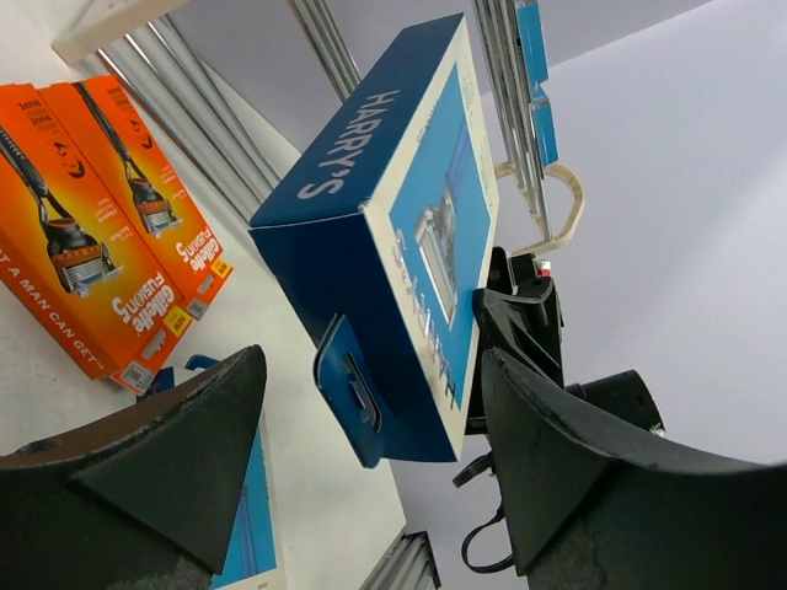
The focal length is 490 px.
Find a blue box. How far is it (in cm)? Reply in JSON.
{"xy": [373, 234], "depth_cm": 11.8}
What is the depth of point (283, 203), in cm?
12.8
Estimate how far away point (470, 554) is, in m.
0.841
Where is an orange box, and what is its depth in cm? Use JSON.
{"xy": [94, 110], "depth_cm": 36.3}
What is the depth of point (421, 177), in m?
0.161
